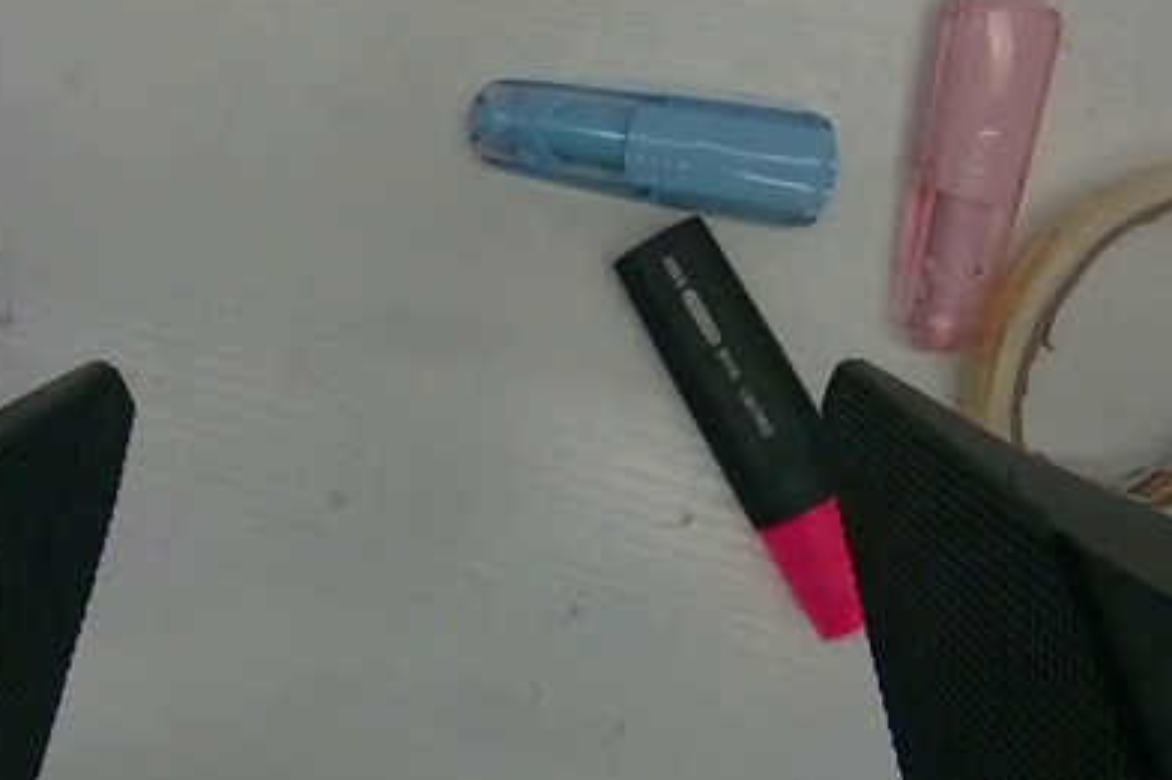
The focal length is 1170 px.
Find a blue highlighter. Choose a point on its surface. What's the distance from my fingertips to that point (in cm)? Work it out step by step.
Where the fingertips would meet: pixel (459, 453), depth ~ 14.8 cm
Blue highlighter: pixel (653, 150), depth ~ 26.7 cm
Forward = object depth - fingertip depth = 26.7 - 14.8 = 11.9 cm
Right of the fingertips ~ 3.8 cm
Down from the fingertips ~ -4.9 cm
Total distance = sqrt(forward**2 + right**2 + down**2) = sqrt(11.9**2 + 3.8**2 + (-4.9)**2) = 13.4 cm
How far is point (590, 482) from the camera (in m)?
0.287
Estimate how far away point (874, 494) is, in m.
0.131
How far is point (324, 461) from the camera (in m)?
0.287
